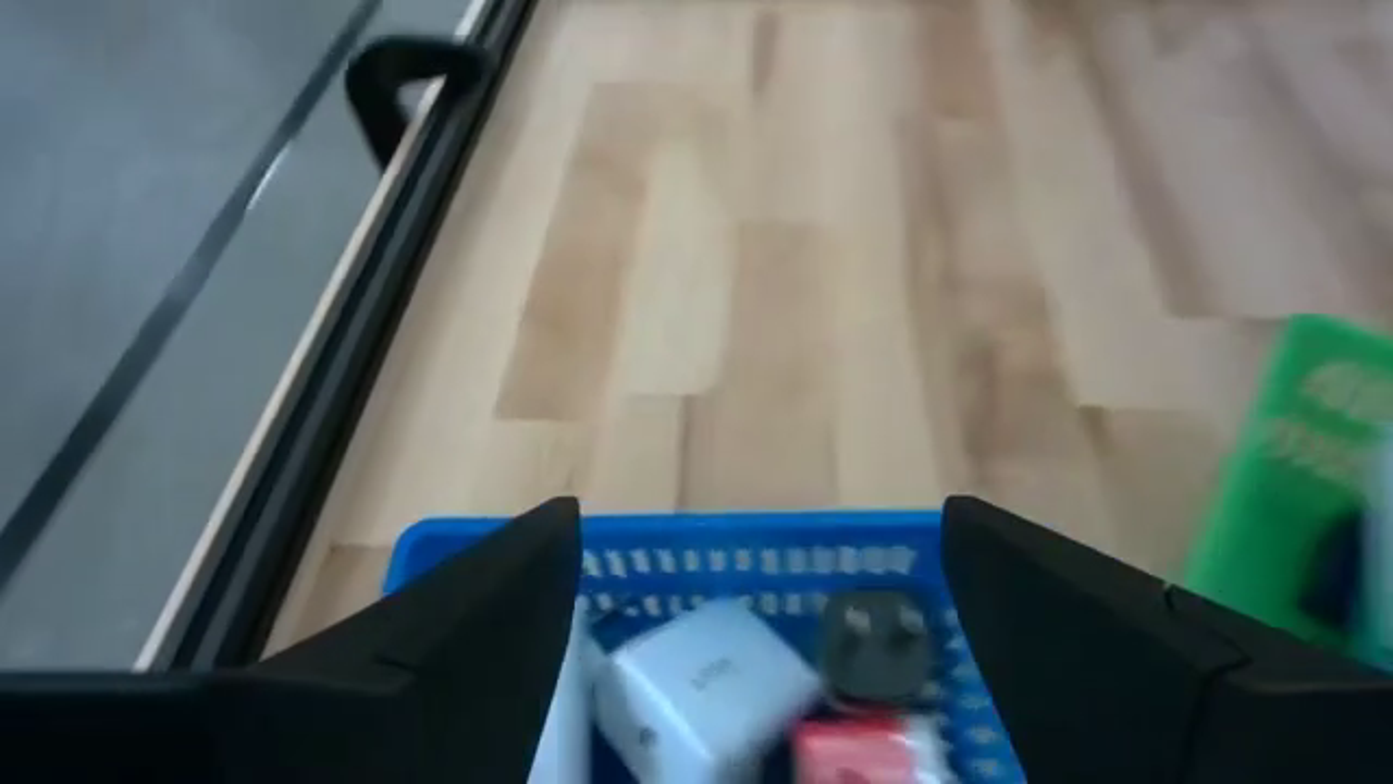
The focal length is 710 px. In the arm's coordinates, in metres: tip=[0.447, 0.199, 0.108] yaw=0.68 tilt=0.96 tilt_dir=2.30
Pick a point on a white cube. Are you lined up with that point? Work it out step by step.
White cube: pixel (695, 680)
Where the gripper would land if it went straight down: (772, 658)
Gap right in the picture ≈ -0.019 m
Gap up in the picture ≈ -0.006 m
Picture right, in the arm's axes = (cos(yaw), sin(yaw)) = (cos(0.68), sin(0.68)) = (0.778, 0.629)
Picture up, in the arm's axes = (-sin(yaw), cos(yaw)) = (-0.629, 0.778)
Move = gap right × picture right + gap up × picture up = -0.019 × (0.778, 0.629) + (-0.006) × (-0.629, 0.778) = (-0.011, -0.017) m
Target = tip + move = (0.447, 0.199) + (-0.011, -0.017) = (0.436, 0.182) m
Length of the move = √((-0.011)² + (-0.017)²) = 0.02025 m
Lined up (within 0.02 m)? 0.02025 ≥ 0.02, so no
